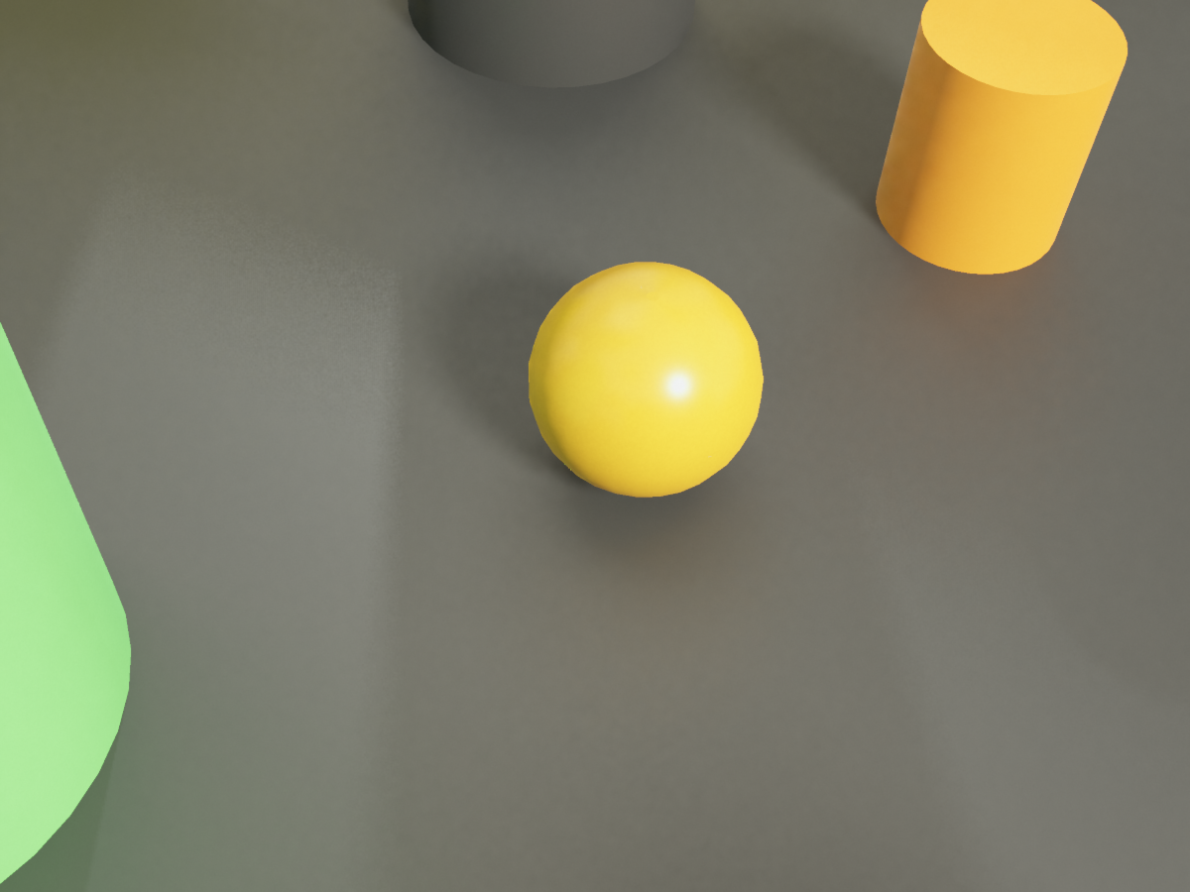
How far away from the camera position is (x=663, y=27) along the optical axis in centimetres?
34.0

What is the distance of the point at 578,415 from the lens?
234mm

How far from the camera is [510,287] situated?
0.965 ft

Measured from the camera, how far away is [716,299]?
0.239 m

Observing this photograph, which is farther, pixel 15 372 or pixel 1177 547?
pixel 1177 547

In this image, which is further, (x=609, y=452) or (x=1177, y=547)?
(x=1177, y=547)

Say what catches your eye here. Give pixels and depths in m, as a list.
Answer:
- ball (645,379): 0.228 m

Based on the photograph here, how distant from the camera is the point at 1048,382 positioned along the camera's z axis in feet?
0.926

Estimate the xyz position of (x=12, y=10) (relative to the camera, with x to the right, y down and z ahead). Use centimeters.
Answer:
(-15.0, -11.2, 35.2)

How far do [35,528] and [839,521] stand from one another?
0.142 metres

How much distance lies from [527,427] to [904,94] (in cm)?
10.9

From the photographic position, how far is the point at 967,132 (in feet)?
0.906

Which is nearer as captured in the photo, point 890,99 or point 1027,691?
point 1027,691

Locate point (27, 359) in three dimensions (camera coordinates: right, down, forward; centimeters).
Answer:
(-11.5, -1.8, 27.6)

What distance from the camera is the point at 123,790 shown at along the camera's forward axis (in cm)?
21.9

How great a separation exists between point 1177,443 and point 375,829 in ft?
0.567

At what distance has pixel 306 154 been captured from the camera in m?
0.320
